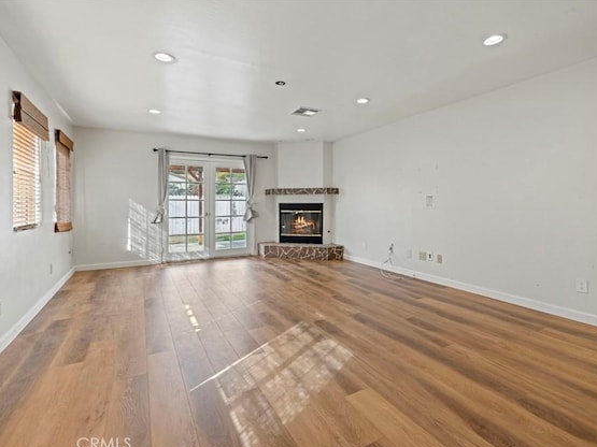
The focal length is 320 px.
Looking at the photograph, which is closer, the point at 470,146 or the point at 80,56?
the point at 80,56

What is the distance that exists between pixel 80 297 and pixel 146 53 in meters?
2.90

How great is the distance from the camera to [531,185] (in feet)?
10.8

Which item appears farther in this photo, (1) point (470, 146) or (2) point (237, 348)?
(1) point (470, 146)

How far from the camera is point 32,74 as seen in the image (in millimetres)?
3318

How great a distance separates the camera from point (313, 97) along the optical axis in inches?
155

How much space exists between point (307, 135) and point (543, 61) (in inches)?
153

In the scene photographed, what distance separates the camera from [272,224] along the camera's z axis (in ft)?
23.2

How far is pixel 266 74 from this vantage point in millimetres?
3254

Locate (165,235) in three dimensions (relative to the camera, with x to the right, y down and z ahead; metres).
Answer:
(-2.53, 0.24, 6.12)

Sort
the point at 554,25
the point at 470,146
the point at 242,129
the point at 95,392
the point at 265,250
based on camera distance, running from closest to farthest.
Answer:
the point at 95,392, the point at 554,25, the point at 470,146, the point at 242,129, the point at 265,250

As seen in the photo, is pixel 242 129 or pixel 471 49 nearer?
pixel 471 49

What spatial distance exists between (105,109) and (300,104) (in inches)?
105

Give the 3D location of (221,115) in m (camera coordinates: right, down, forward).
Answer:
(-1.14, -1.60, 4.74)

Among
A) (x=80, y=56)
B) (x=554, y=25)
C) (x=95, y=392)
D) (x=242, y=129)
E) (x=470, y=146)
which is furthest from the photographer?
(x=242, y=129)

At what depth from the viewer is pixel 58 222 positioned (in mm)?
4355

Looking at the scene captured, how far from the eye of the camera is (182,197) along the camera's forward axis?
6.29m

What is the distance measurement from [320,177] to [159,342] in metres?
4.72

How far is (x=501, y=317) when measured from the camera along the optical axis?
3.03 meters

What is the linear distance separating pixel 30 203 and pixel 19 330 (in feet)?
4.20

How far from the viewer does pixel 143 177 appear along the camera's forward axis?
5904 millimetres

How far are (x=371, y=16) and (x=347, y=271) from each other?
12.2 ft

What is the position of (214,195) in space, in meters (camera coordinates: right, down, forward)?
(-1.71, -0.58, 6.57)
